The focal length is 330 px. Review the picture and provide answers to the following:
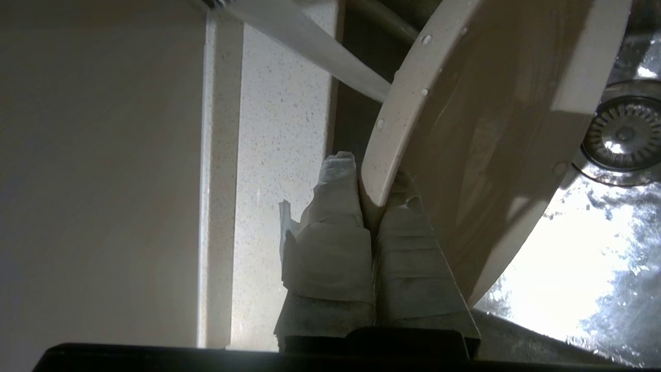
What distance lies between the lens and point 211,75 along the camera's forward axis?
35.8 centimetres

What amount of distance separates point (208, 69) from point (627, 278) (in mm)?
516

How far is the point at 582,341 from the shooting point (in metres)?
0.389

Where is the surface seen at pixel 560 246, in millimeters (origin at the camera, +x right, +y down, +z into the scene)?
(280, 73, 406)

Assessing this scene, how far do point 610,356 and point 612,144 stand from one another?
0.785 feet

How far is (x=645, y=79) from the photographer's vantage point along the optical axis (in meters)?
0.350

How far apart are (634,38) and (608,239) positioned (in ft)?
0.723

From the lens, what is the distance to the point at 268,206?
1.198 ft

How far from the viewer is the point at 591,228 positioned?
38.8cm

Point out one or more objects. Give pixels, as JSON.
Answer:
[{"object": "plate", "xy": [464, 128]}]

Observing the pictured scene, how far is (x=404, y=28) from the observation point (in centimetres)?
38.5

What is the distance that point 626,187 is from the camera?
0.369 m

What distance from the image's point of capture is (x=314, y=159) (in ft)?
1.079

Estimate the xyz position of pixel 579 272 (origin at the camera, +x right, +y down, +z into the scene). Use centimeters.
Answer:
(29.4, 10.2, 39.4)

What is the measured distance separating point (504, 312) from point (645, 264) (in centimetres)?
16.1
